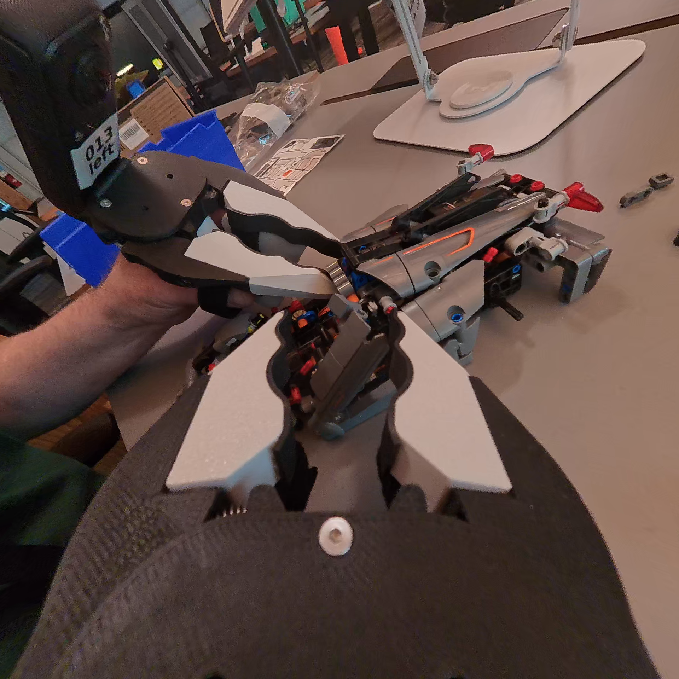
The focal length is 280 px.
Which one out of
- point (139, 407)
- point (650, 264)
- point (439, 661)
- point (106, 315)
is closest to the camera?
point (439, 661)

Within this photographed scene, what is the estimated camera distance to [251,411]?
78mm

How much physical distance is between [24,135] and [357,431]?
0.219 metres

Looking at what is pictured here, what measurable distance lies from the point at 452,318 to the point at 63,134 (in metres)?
0.198

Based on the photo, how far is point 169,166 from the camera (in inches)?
7.28

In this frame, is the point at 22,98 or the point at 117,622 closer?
the point at 117,622

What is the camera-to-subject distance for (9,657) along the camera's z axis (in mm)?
129

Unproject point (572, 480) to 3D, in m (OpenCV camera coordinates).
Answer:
(0.100, 0.061, 0.123)

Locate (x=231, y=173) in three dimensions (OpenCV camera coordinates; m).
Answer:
(-0.075, -0.115, 0.198)

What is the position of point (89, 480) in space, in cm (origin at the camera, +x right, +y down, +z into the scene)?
(-20.1, 11.4, 22.9)

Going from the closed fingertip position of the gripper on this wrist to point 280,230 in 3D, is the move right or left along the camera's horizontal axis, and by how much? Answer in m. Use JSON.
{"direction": "left", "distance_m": 0.042}

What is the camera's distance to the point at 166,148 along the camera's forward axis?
0.537 metres

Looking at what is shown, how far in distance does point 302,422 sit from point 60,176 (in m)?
0.189

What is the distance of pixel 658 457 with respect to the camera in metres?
0.116

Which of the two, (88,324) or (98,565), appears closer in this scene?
(98,565)

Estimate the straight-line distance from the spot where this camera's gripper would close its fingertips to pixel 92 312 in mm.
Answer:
221

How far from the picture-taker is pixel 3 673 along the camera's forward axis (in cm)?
12.4

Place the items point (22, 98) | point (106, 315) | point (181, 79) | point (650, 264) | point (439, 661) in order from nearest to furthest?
point (439, 661) → point (22, 98) → point (650, 264) → point (106, 315) → point (181, 79)

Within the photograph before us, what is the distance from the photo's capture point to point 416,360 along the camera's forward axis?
3.86 inches

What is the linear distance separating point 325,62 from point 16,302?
3807mm

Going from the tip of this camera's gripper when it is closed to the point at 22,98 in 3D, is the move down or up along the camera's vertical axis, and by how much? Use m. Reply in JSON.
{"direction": "up", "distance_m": 0.082}

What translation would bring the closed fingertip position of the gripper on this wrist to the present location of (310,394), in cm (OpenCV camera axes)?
(-1.7, 4.7, 1.2)

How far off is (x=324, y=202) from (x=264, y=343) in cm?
29.4

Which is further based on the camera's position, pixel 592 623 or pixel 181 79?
pixel 181 79

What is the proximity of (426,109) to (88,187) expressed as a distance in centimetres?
37.5

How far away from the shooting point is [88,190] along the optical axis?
16.4 centimetres

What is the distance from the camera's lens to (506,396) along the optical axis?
0.151 m
